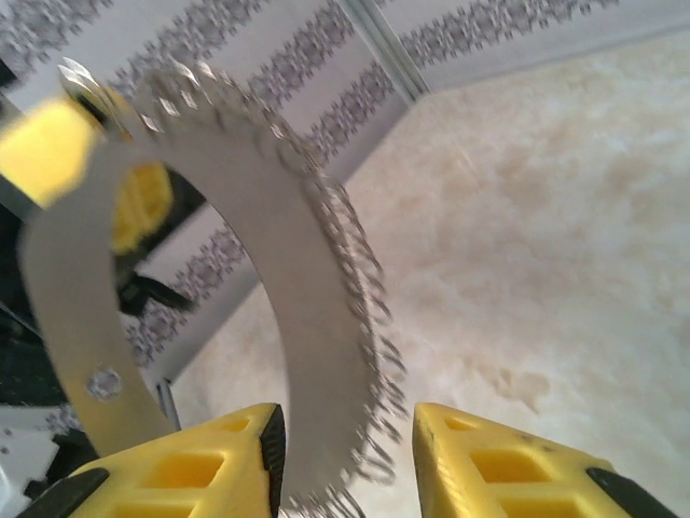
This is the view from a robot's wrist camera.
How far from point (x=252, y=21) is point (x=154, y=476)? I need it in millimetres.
786 millimetres
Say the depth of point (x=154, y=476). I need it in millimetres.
66 millimetres
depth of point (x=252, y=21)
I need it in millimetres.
705 millimetres
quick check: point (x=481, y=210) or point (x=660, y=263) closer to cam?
Point (x=660, y=263)
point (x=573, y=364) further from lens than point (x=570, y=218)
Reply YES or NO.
NO
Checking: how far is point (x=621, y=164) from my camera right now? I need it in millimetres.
381 millimetres
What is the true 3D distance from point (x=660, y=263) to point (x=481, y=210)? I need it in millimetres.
196 millimetres
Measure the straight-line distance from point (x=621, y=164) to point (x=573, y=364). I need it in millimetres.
205 millimetres
